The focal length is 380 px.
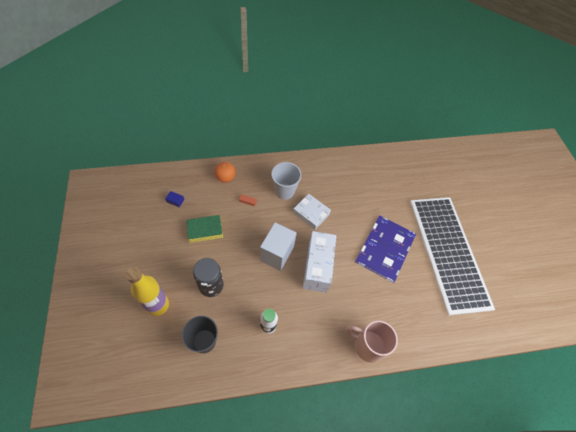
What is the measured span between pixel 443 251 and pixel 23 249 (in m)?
2.075

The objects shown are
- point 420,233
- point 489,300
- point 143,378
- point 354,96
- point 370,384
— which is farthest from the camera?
point 354,96

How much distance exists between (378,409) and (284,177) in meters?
1.229

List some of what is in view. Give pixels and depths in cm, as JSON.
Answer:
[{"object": "cup", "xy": [285, 178], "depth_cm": 120.0}, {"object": "block", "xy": [174, 198], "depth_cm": 114.2}, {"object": "jar", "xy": [208, 277], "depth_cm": 93.0}, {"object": "keyboard", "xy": [451, 257], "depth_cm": 111.8}]

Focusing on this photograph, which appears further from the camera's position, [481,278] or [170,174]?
[170,174]

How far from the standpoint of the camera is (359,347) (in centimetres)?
95.0

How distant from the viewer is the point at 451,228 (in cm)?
116.6

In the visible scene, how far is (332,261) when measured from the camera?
3.351 ft

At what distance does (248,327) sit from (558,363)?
5.773ft

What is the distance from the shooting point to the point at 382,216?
3.902 ft

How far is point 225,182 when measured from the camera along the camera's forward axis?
118.7 centimetres

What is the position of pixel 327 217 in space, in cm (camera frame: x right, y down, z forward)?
(12.1, 0.6, 117.4)

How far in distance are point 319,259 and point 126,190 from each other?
24.97 inches

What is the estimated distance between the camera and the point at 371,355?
91.2cm

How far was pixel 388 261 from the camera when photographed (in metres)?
1.105

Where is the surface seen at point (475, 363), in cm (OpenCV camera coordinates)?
(90.8, 71.3, 190.9)

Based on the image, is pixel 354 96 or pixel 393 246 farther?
pixel 354 96

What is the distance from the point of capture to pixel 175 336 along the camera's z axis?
0.974 metres
